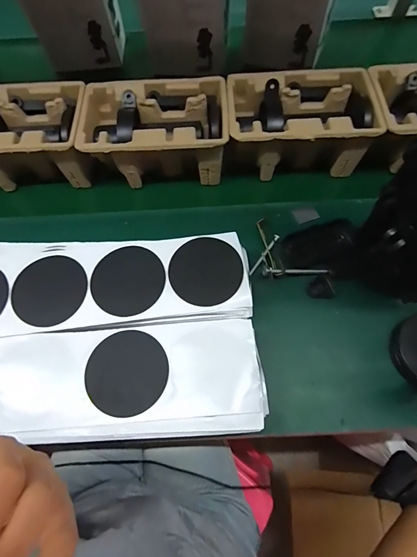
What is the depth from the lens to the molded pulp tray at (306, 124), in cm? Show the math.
Edges: (228, 126), (386, 126)
True size parallel to the image plane ~ 26.3 cm
Apparent size = 386 - 228 = 158 px
Focal length ~ 320 px
Depth = focal length * true size / apparent size = 320 * 26.3 / 158 = 53.3 cm
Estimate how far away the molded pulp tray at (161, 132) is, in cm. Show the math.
Edges: (75, 137), (229, 137)
True size parallel to the image plane ~ 25.9 cm
Apparent size = 229 - 75 = 154 px
Depth = focal length * true size / apparent size = 320 * 25.9 / 154 = 53.8 cm
